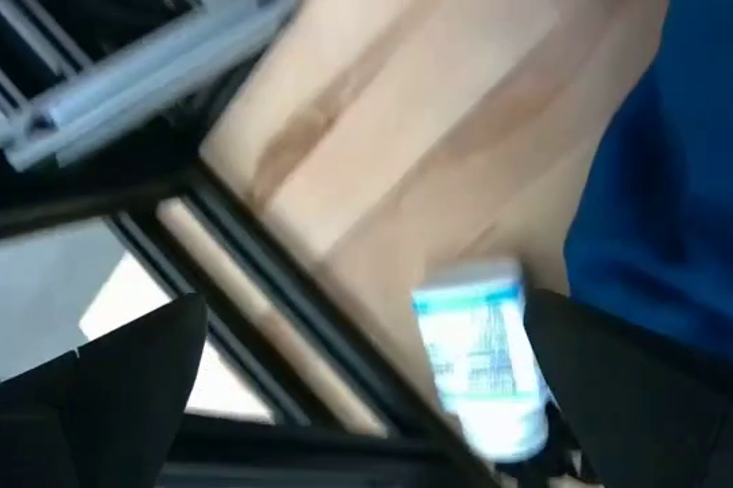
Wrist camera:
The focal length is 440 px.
<question>How far past the fingertips, in the pointing direction, is the white labelled bottle at x=481, y=369?</question>
<answer>7.4 centimeters</answer>
<question>left/right distance from the fingertips to the white labelled bottle at x=481, y=369</question>
<answer>right by 5.7 centimeters</answer>
